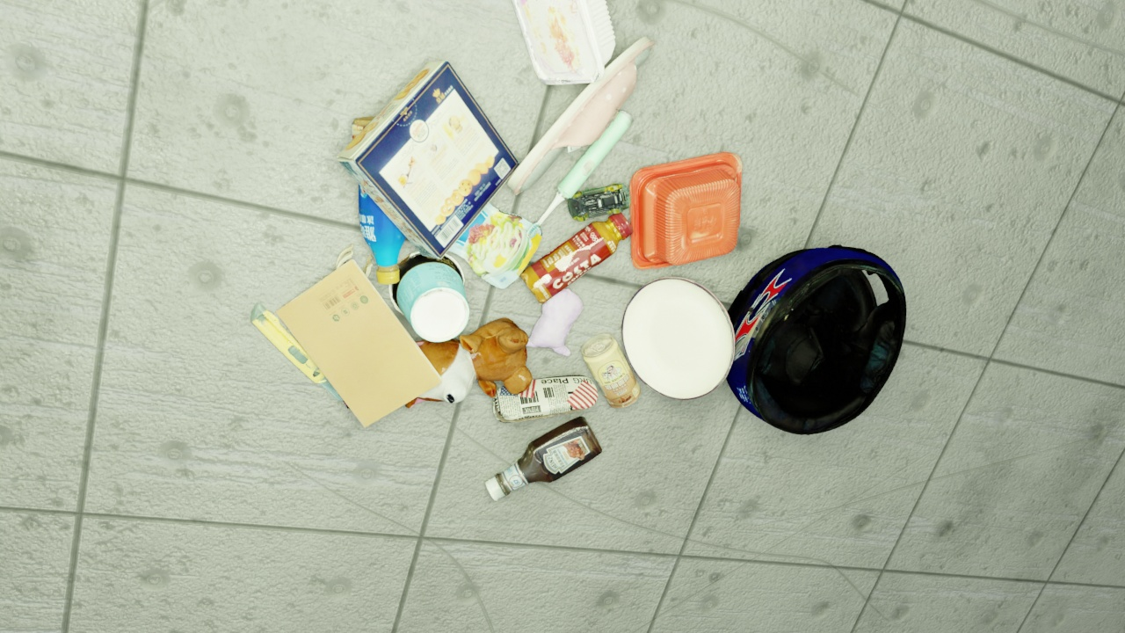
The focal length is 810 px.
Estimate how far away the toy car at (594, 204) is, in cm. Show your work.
Edges: (568, 209), (628, 195)
True size ~ 9.1 cm
Apparent size = sqrt((628 - 568)**2 + (209 - 195)**2) = 62 px
Depth = focal length * true size / apparent size = 810 * 9.1 / 62 = 118.9 cm
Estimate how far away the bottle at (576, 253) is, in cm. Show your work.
Edges: (529, 289), (628, 221)
True size ~ 17.7 cm
Apparent size = sqrt((628 - 529)**2 + (289 - 221)**2) = 120 px
Depth = focal length * true size / apparent size = 810 * 17.7 / 120 = 119.5 cm
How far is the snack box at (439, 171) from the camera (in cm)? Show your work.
Edges: (376, 204), (478, 103)
True size ~ 18.4 cm
Apparent size = sqrt((478 - 376)**2 + (204 - 103)**2) = 144 px
Depth = focal length * true size / apparent size = 810 * 18.4 / 144 = 103.5 cm
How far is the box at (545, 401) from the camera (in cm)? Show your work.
Edges: (493, 405), (597, 389)
True size ~ 16.4 cm
Apparent size = sqrt((597 - 493)**2 + (405 - 389)**2) = 105 px
Depth = focal length * true size / apparent size = 810 * 16.4 / 105 = 126.5 cm
